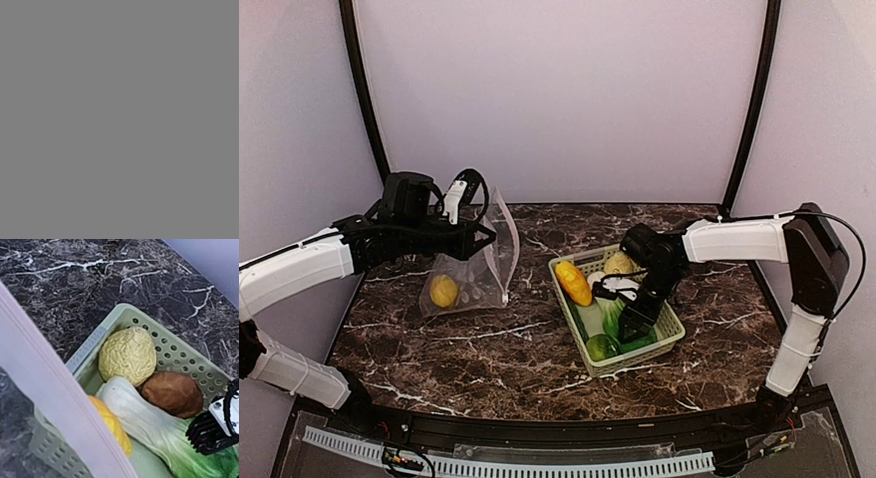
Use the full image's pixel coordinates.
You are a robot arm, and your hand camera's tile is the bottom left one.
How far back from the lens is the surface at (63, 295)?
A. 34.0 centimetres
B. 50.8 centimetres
B. 50.8 centimetres
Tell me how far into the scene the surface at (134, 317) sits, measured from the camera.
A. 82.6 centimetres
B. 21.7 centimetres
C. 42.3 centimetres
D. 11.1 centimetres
C. 42.3 centimetres
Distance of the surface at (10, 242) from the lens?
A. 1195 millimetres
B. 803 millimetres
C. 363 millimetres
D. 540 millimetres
D. 540 millimetres
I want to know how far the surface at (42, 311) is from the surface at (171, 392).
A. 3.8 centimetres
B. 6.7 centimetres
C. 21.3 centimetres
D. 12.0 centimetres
C. 21.3 centimetres
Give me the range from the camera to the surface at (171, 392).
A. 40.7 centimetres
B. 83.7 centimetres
A. 40.7 centimetres
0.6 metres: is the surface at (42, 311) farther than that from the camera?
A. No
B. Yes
A. No
